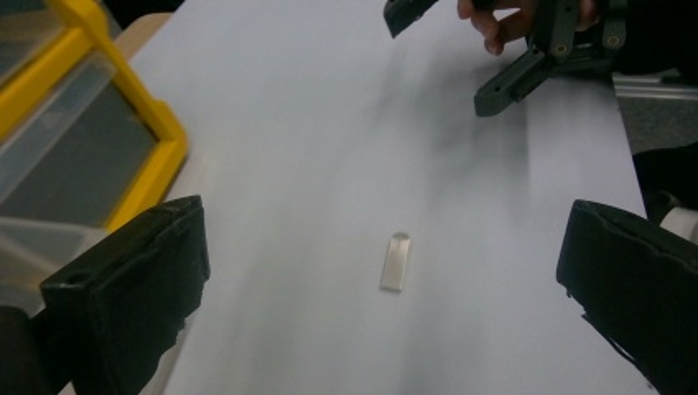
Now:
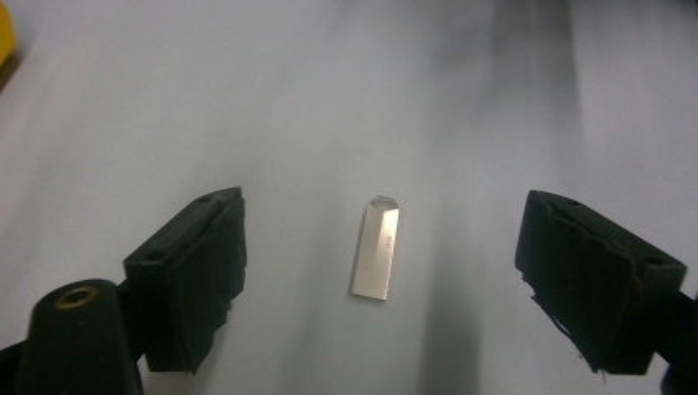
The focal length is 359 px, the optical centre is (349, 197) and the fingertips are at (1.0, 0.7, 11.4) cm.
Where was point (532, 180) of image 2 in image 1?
[496, 222]
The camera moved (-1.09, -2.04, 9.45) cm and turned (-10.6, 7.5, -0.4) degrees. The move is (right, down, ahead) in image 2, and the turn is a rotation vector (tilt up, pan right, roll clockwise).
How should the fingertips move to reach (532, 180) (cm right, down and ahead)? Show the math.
In image 1: (496, 222)
Lens distortion: small
Without the rotation = (496, 222) rotated by (10.6, -7.5, 0.4) degrees = (444, 156)
Parallax in x = 444 - 532 = -88 px
Pixels from centre = 444 - 349 = 95 px
Depth = (focal length × move right - pixels from centre × move ahead) / parallax = (359 × (-1.09) - 95 × 9.45) / (-88) = (-391.31 - 897.75) / (-88) = -1289.06 / (-88) = 14.6 cm
Right of the camera = (x - centre x) × depth / focal length = (532 - 349) × 14.6 / 359 = 7.4 cm
Down from the camera = (y - centre y) × depth / focal length = (180 - 197) × 14.6 / 359 = -0.7 cm
From the fingertips = (right, down, depth) - fingertips = (7.4, -0.7, 14.6) - (1.0, 0.7, 11.4) = (6.4, -1.4, 3.2) cm
Between the fingers? no
